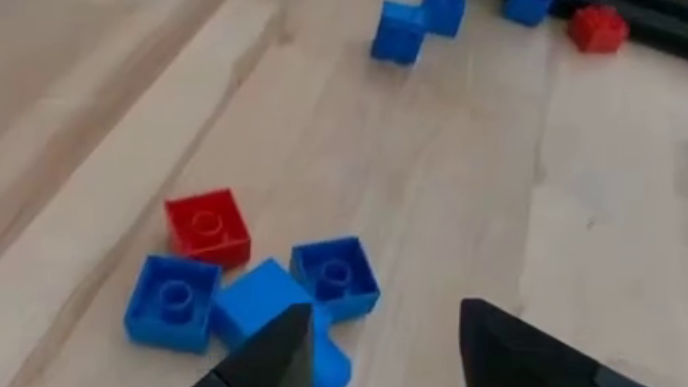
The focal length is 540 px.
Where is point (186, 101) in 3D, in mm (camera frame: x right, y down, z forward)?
(-93, -54, 316)

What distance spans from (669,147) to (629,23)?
0.441ft

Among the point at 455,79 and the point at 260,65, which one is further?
the point at 455,79

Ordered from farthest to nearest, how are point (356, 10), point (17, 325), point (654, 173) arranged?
point (356, 10)
point (654, 173)
point (17, 325)

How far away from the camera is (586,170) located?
34.7 centimetres

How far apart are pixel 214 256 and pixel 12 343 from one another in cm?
8.8

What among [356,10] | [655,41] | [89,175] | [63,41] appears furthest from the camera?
[655,41]

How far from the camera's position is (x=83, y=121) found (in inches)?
11.44

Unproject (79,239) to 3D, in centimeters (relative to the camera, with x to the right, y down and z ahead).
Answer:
(-12.3, 2.1, 24.3)

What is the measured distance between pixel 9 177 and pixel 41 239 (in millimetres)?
43

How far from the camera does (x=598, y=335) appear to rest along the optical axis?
0.265m

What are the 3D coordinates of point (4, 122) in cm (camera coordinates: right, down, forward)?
(-18.0, -3.7, 27.9)

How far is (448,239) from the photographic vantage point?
11.30 inches

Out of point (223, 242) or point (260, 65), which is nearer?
point (223, 242)

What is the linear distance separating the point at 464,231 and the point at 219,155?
0.141 meters

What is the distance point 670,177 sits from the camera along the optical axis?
360 mm

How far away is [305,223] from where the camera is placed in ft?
0.904

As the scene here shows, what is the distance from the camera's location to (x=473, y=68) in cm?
39.5

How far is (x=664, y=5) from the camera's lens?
491mm

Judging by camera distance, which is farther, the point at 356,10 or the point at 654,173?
the point at 356,10

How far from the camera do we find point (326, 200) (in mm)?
288

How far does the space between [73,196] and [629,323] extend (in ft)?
0.947

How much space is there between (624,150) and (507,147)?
3.47 inches
